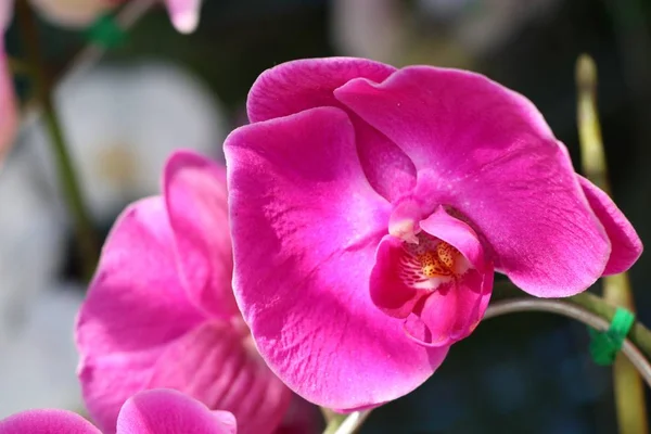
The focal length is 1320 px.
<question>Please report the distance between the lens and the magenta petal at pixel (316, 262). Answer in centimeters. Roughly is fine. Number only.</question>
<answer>32</answer>
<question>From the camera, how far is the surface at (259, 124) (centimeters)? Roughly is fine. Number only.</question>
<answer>30</answer>
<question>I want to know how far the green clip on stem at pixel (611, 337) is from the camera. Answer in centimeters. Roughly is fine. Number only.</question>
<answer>32</answer>
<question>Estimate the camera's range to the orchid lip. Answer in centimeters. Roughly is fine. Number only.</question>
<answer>31</answer>
